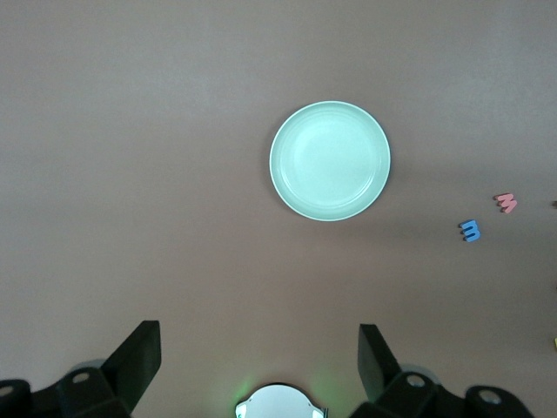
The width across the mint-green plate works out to 19.8 centimeters.
